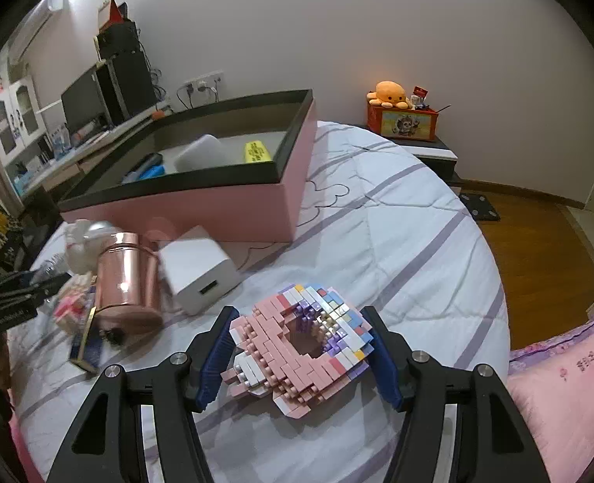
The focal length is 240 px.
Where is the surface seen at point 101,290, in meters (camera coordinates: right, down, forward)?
(-0.110, 0.026, 0.100)

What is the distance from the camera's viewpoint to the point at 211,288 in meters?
0.13

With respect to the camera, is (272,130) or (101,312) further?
(272,130)

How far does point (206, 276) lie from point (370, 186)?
0.15 metres

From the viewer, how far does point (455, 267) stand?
0.12m

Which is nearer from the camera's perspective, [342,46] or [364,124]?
[342,46]

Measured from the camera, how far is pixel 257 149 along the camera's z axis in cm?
23.6

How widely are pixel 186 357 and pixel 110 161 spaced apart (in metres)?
0.33

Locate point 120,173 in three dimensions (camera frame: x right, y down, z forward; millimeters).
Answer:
(-255, -102, 268)

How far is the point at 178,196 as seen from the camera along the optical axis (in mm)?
142

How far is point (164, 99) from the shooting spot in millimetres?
1043

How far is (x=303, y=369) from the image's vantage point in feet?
0.25

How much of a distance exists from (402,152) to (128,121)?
1.15 m

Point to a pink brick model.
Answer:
(297,346)

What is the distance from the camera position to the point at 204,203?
0.473 feet

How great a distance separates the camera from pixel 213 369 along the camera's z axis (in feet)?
0.24

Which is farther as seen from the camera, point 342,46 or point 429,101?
point 429,101

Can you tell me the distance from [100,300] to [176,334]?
0.164 feet
